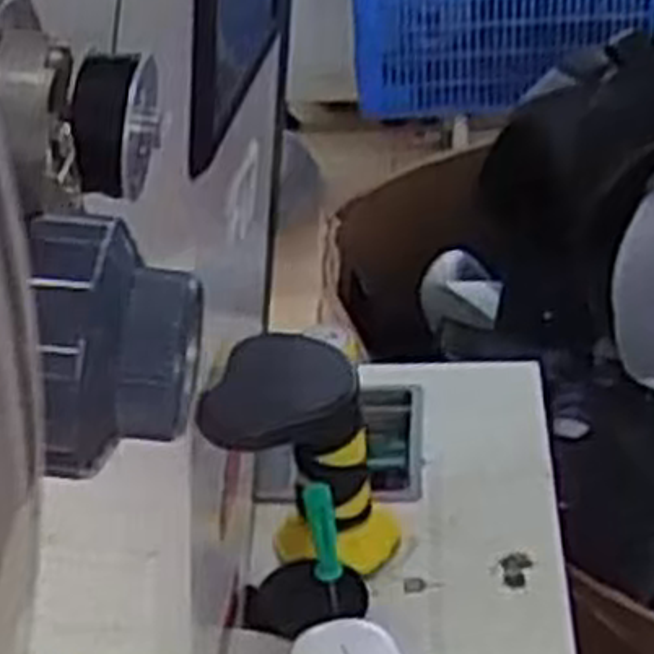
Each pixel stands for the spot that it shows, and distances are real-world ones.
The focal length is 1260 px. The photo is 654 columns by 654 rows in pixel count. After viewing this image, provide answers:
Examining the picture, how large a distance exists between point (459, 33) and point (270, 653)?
228.4 cm

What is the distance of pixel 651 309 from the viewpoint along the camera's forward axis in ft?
2.467

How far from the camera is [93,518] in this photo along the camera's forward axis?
0.385m

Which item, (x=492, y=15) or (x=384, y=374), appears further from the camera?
(x=492, y=15)

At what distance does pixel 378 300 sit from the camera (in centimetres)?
113.5

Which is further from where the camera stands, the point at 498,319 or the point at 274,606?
the point at 498,319

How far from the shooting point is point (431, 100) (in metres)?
2.783

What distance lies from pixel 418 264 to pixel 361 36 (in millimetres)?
1624

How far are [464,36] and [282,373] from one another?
241.5 cm

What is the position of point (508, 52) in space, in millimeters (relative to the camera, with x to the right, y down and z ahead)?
(383, -581, 2712)

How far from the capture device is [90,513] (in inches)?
15.14

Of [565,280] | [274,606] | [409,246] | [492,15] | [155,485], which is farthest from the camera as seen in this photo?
[492,15]

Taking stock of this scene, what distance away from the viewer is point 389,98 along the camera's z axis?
2.776 metres

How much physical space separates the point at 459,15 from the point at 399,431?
6.869 ft

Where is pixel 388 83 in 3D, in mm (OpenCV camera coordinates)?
(132, -530, 2766)

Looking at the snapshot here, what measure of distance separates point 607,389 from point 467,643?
11.07 inches

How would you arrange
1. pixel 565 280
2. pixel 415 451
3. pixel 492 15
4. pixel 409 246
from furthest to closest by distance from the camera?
1. pixel 492 15
2. pixel 409 246
3. pixel 565 280
4. pixel 415 451

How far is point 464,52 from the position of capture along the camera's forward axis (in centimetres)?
272.2

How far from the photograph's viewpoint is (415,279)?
114.0cm

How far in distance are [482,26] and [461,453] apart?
6.942 feet

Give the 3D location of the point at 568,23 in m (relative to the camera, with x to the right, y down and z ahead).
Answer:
(0.498, -0.628, 2.656)

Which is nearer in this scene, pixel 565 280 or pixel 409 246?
pixel 565 280

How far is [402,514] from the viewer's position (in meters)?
0.660
